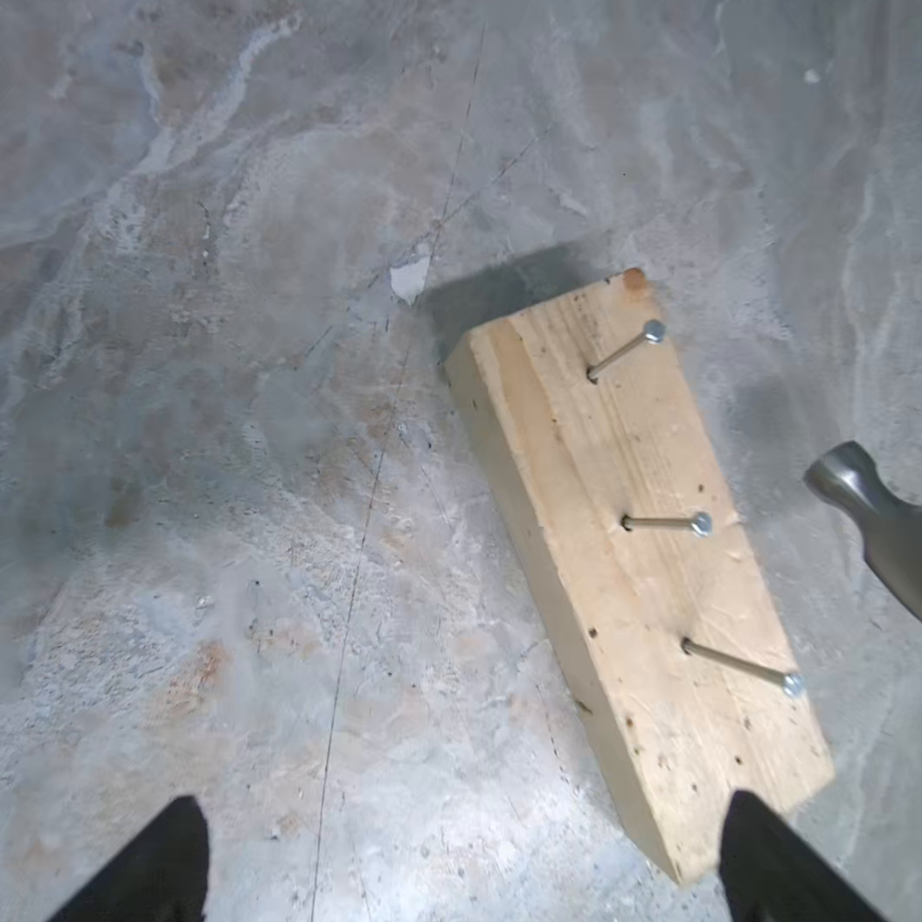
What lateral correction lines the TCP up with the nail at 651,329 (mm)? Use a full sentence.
To line the gripper up with the nail at 651,329, it needs to move 65 mm to the right.
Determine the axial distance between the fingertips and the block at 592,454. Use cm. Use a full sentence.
The along-axis distance from the fingertips to the block at 592,454 works out to 13.1 cm.
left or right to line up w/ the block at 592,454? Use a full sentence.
With respect to the fingers, the block at 592,454 is located on the right.
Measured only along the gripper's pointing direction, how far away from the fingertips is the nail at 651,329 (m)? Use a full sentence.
The fingertips would draw even with the nail at 651,329 after a forward move of 0.140 m.
